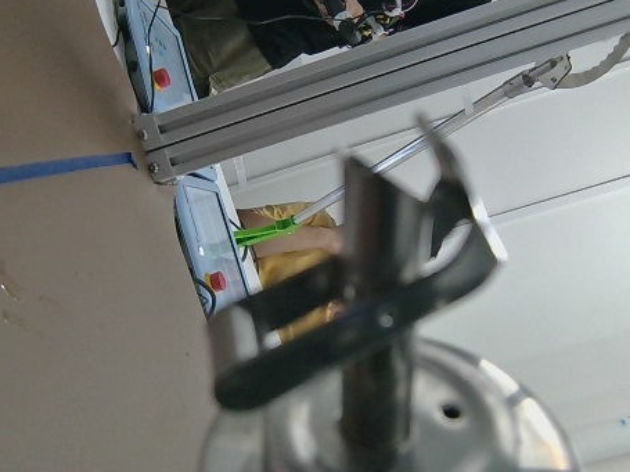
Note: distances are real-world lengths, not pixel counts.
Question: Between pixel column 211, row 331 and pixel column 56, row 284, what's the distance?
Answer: ~0.269m

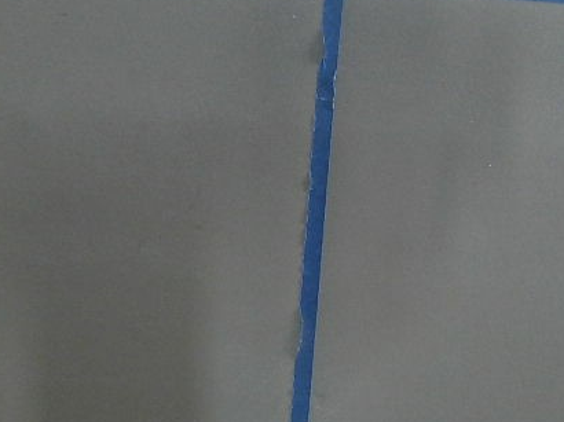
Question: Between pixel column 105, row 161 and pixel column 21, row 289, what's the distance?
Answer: ~0.083m

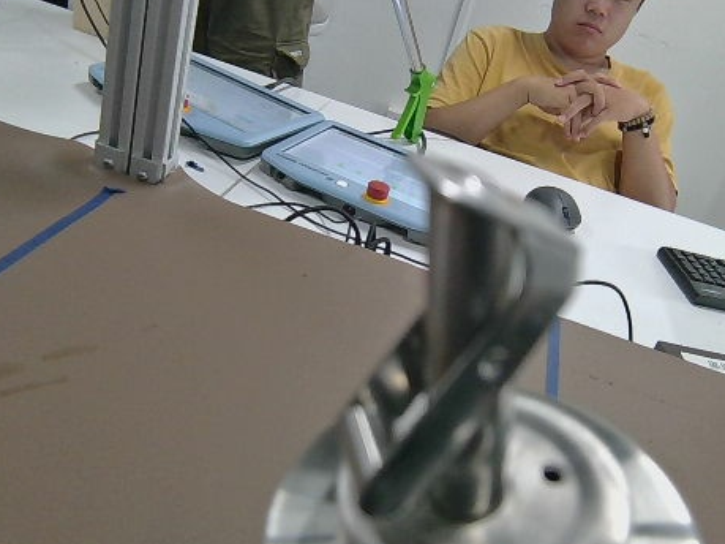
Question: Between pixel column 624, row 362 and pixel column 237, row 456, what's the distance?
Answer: ~0.351m

